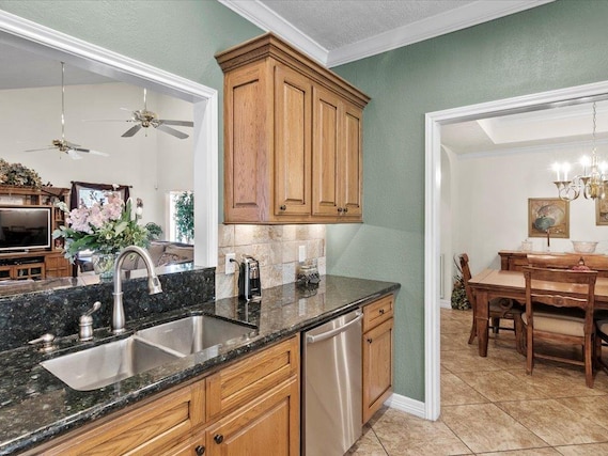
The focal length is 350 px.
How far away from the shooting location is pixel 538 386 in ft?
10.5

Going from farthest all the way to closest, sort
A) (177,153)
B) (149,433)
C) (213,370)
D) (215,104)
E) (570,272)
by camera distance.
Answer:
(177,153) → (570,272) → (215,104) → (213,370) → (149,433)

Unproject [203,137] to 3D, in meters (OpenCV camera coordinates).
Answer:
(-0.60, -0.54, 2.04)

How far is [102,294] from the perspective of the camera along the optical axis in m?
1.54

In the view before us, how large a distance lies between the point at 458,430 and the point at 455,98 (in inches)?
91.8

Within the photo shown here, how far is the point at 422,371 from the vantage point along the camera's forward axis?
2.63 metres

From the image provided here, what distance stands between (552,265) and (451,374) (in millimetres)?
2928

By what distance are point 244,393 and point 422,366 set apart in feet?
5.61

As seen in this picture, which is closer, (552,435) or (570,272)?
(552,435)

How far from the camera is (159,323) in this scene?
1.65 m

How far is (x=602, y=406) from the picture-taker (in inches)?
112

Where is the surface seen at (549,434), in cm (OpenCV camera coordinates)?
(170, 143, 246)

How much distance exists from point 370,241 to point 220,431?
1.91 meters

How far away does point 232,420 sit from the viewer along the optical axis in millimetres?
1347

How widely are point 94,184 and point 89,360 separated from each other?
715cm

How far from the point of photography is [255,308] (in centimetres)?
196

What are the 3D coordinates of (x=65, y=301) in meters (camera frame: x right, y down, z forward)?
(-1.01, 0.31, 1.42)

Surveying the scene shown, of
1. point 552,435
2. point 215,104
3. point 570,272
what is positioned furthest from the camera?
point 570,272

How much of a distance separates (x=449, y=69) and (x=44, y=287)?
276cm

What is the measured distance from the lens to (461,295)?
580 centimetres

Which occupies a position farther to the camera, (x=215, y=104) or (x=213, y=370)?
(x=215, y=104)

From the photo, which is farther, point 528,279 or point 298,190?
point 528,279

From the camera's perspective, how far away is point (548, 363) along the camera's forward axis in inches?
146
